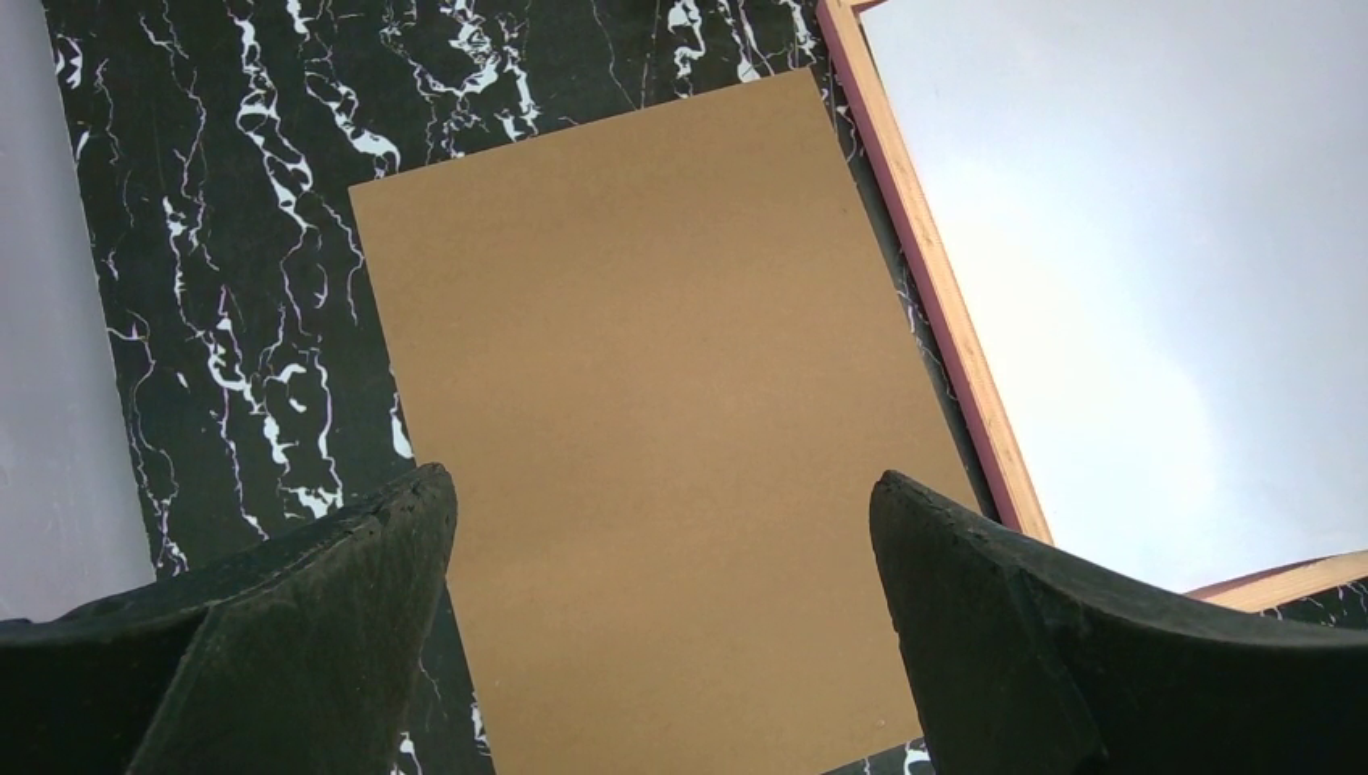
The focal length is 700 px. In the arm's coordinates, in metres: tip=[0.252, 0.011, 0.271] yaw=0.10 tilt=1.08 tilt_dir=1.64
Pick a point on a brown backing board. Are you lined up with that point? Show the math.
Brown backing board: at (1265, 590)
Where the gripper would land if it went straight down: (641, 515)
Offset right in the image ≈ 0.358 m
Offset up in the image ≈ -0.044 m
Image right, in the arm's axes = (cos(yaw), sin(yaw)) = (cos(0.10), sin(0.10)) = (0.995, 0.100)
Image up, in the arm's axes = (-sin(yaw), cos(yaw)) = (-0.100, 0.995)
Move = offset right × image right + offset up × image up = 0.358 × (0.995, 0.100) + (-0.044) × (-0.100, 0.995) = (0.361, -0.008) m
Target = tip + move = (0.252, 0.011) + (0.361, -0.008) = (0.613, 0.003) m
Length of the move = √(0.361² + (-0.008)²) = 0.361 m
Lined up (within 0.02 m)? 0.361 ≥ 0.02, so no
